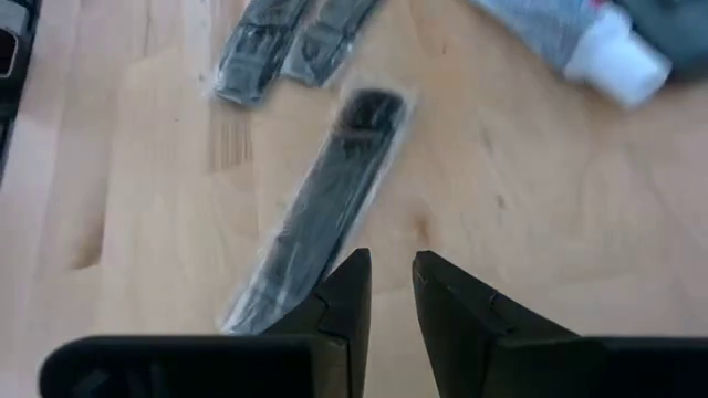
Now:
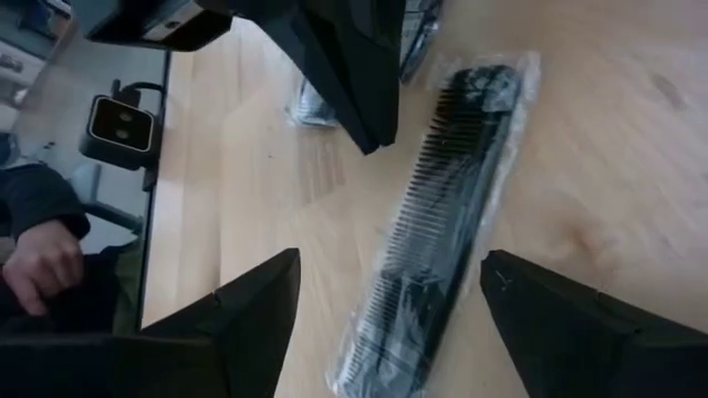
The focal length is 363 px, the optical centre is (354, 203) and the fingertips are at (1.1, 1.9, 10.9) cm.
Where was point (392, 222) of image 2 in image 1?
[291, 199]
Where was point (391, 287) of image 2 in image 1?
[284, 251]
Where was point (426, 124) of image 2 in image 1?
[332, 125]
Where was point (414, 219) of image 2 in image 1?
[310, 199]
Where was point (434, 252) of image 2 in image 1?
[322, 226]
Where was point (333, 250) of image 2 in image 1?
[234, 215]
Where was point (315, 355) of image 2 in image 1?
[206, 301]
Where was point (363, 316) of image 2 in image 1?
[257, 272]
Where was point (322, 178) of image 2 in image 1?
[230, 151]
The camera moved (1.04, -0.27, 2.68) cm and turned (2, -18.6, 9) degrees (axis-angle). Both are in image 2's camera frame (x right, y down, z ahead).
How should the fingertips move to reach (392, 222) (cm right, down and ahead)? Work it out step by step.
In image 1: (291, 199)
Lens distortion: small
With the camera's turn undone = (291, 199) rotated by (-2, 18.6, -9) degrees = (411, 212)
Shift in x = 411 - 392 = 19 px
Pixels from centre = 411 - 354 = 57 px
Depth = (focal length * move right - pixels from centre * move ahead) / shift = (363 * 1.04 - 57 * 2.68) / 19 = (377.52 - 152.76) / 19 = 224.76 / 19 = 11.8 cm
Right of the camera = (x - centre x) * depth / focal length = (392 - 354) * 11.8 / 363 = 1.2 cm
Down from the camera = (y - centre y) * depth / focal length = (222 - 203) * 11.8 / 363 = 0.6 cm
Offset = (right, down, depth) - fingertips = (1.2, 0.6, 11.8) - (1.1, 1.9, 10.9) = (0.1, -1.3, 0.9) cm
Between the fingers? maybe
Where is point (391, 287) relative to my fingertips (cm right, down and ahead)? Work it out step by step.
In image 1: (284, 251)
Lens distortion: small
With the camera's turn undone = (284, 251) rotated by (-2, 18.6, -9) degrees = (412, 265)
Shift in y = 265 - 287 = -22 px
Pixels from centre = 265 - 203 = 62 px
Depth = (focal length * move down - pixels from centre * move ahead) / shift = (363 * (-0.27) - 62 * 2.68) / (-22) = (-98.01 - 166.16) / (-22) = -264.17 / (-22) = 12.0 cm
Right of the camera = (x - centre x) * depth / focal length = (391 - 354) * 12.0 / 363 = 1.2 cm
Down from the camera = (y - centre y) * depth / focal length = (287 - 203) * 12.0 / 363 = 2.8 cm
Offset = (right, down, depth) - fingertips = (1.2, 2.8, 12.0) - (1.1, 1.9, 10.9) = (0.1, 0.9, 1.1) cm
Between the fingers? maybe
